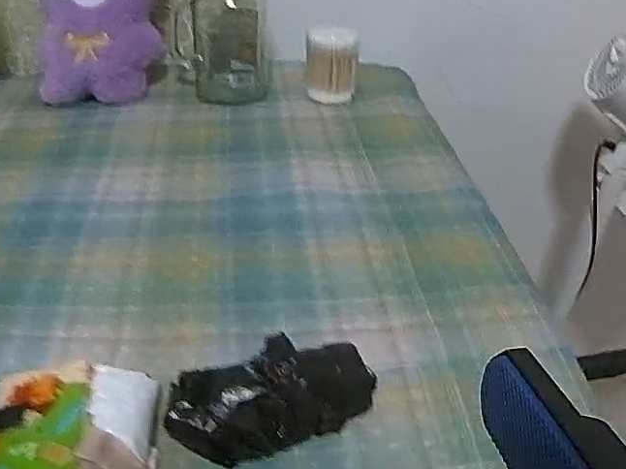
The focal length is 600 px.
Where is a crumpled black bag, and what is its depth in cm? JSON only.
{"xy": [273, 398], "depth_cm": 26.5}
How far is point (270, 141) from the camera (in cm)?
54.8
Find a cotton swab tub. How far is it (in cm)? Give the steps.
Position in the image: (331, 64)
Opposite edges: (331, 105), (333, 26)
Size in pixels = sqrt((333 - 331)**2 + (105 - 26)**2) = 79 px
Physical size ~ 8.2 cm
Depth = focal length * physical size / size in pixels = 600 * 8.2 / 79 = 62.3 cm
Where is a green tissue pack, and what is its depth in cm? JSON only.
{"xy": [36, 422], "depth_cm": 25.3}
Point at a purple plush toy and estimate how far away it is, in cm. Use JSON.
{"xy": [99, 8], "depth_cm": 58.7}
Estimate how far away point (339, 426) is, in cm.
27.7
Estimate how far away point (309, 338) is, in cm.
33.8
